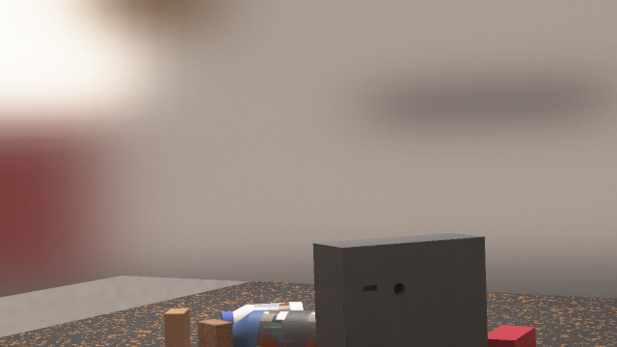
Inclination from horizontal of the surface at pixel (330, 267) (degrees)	90
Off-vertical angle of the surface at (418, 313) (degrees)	0
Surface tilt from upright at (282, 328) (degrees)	37
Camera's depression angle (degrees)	1
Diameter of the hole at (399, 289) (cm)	1.1
